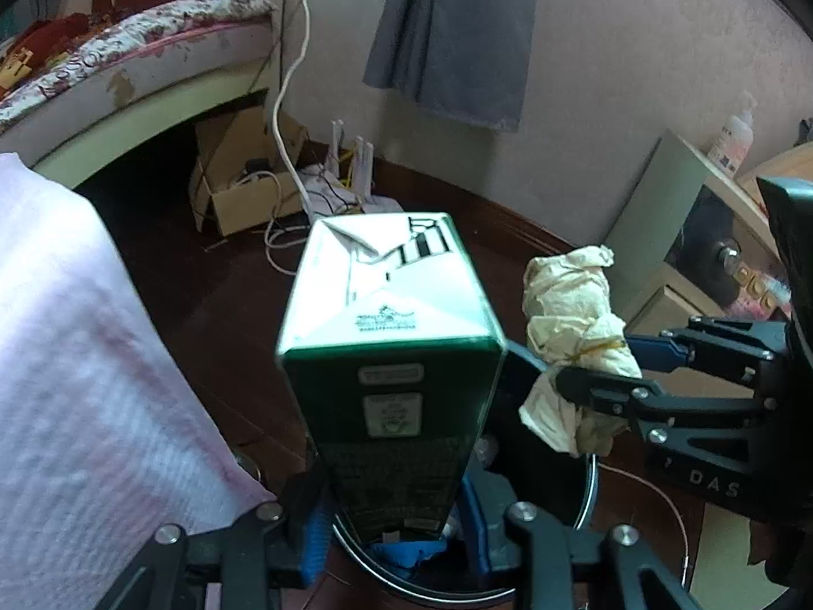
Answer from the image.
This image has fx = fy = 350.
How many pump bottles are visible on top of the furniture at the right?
There is one pump bottle visible there.
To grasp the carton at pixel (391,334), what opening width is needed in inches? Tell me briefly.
Around 1.6 in across.
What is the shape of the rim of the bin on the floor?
The rim of the bin is round.
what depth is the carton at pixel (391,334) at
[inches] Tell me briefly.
Looks like 2.2 in.
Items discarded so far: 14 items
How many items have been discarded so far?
So far, 14 items have been discarded.
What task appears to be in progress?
Items appear to be being discarded into a bin with grippers.
